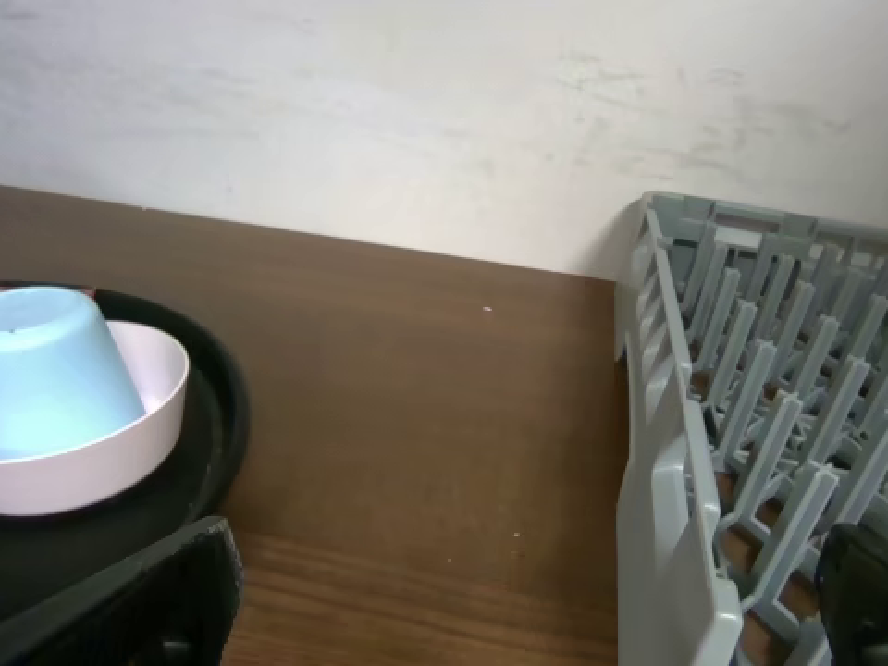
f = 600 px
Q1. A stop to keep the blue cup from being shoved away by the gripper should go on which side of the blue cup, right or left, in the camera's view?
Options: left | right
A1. left

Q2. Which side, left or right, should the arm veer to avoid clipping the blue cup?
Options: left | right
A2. right

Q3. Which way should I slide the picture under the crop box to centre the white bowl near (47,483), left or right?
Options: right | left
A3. right

